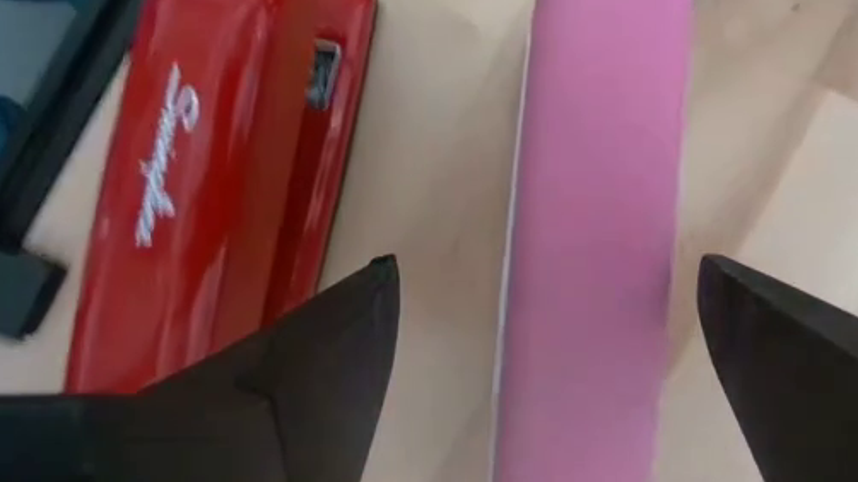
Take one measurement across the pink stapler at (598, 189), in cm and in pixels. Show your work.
Real size ≈ 3.0 cm
Edges: (516, 183), (678, 195)
Size in pixels = √((678 - 516)² + (195 - 183)²) = 162 px
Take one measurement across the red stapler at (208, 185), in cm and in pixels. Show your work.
Real size ≈ 5.9 cm
Edges: (107, 163), (333, 214)
Size in pixels = √((333 - 107)² + (214 - 163)²) = 232 px
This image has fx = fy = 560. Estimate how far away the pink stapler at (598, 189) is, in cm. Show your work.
Distance = focal length · real size / size in pixels = 560 · 3.0 / 162 = 10.4 cm
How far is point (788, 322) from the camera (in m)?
0.079
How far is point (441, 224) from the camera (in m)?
0.171
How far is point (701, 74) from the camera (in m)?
0.174
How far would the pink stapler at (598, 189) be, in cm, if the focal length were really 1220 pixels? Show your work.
Distance = focal length · real size / size in pixels = 1220 · 3.0 / 162 = 22.6 cm
